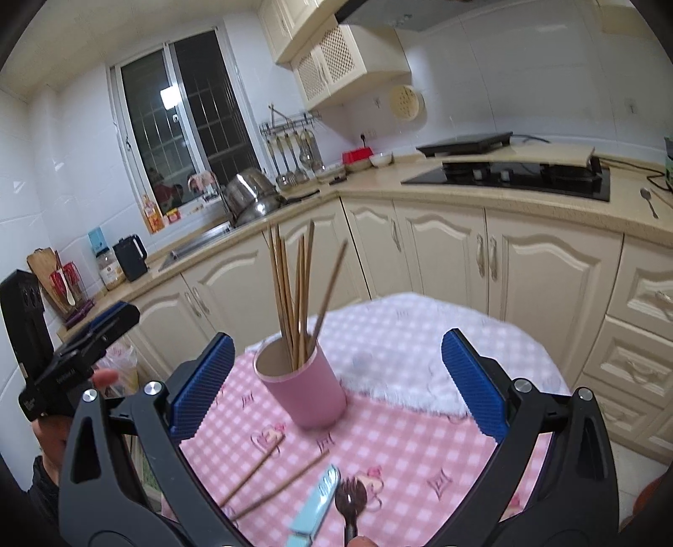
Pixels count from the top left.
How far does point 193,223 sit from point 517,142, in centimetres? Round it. approximately 185 cm
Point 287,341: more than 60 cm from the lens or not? no
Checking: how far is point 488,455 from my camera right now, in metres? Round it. approximately 0.17 m
